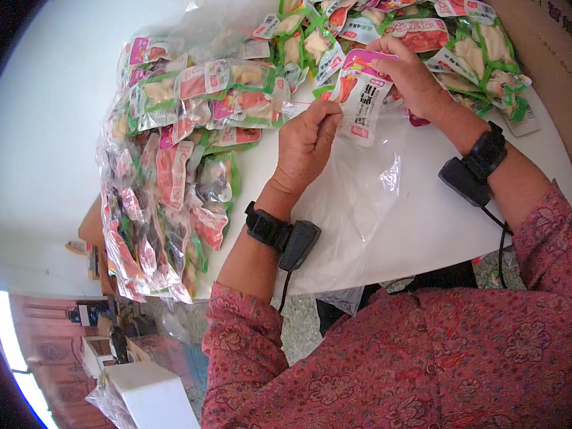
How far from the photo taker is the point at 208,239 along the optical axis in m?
0.392

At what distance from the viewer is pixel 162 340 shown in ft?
5.288

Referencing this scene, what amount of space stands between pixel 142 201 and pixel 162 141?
0.128 metres

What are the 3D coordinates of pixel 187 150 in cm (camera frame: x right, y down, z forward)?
(-19.5, -12.4, 38.8)

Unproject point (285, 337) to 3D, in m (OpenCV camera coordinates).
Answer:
(-0.014, 0.685, 1.089)

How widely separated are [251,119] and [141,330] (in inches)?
96.69

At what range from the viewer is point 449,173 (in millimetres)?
203

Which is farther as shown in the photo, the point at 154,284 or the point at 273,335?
the point at 154,284

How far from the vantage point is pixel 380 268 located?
252mm

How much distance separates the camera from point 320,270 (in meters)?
0.287

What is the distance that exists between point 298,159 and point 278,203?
0.062 m

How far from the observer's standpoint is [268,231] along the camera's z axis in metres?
0.279

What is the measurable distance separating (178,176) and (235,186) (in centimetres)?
12.1

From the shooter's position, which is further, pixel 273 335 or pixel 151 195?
pixel 151 195

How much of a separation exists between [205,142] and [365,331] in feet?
1.471

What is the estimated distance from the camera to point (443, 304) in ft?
0.759

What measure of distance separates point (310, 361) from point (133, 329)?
97.48 inches

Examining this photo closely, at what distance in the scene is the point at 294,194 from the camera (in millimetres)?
272

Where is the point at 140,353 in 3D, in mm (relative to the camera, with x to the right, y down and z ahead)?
(-1102, 997, 1099)

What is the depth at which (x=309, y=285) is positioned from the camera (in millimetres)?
289
